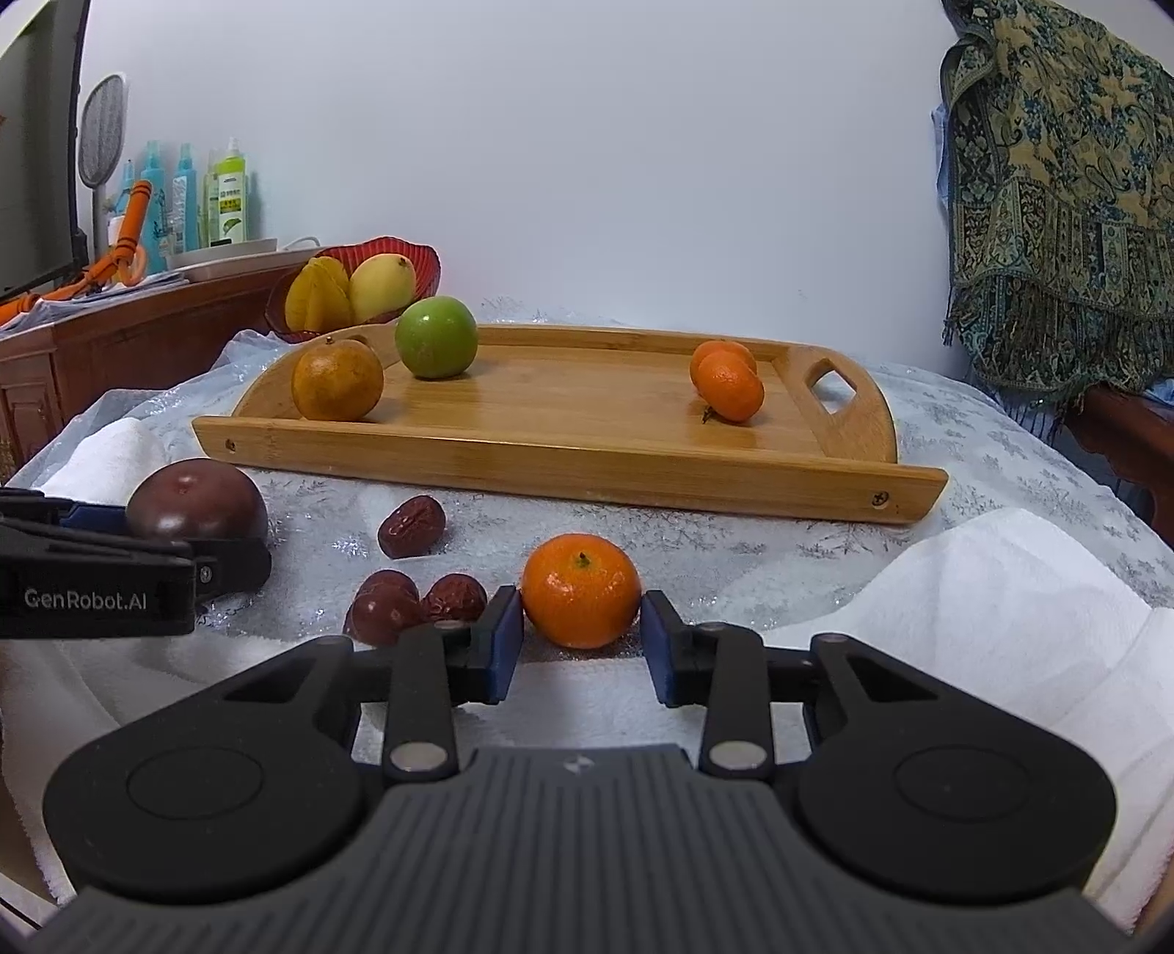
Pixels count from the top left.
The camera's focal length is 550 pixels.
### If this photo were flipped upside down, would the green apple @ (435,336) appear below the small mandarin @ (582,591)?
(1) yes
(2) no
(1)

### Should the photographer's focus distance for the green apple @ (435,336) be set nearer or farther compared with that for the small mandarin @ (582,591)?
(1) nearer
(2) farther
(2)

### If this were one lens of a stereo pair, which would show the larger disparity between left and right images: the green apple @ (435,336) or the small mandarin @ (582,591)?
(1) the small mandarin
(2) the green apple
(1)

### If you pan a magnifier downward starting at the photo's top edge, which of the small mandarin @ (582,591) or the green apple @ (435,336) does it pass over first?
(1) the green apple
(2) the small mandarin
(1)

